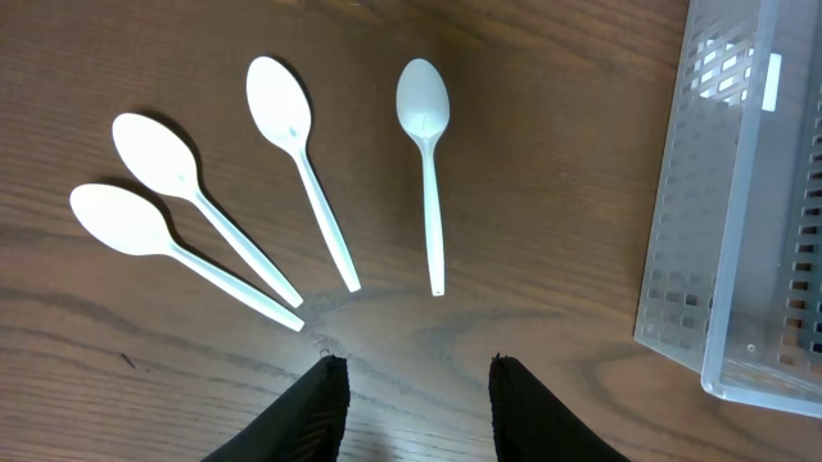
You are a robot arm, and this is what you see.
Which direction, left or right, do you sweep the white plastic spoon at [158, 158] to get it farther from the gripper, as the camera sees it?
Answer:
left
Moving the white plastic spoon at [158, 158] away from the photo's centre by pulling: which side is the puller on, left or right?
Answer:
left
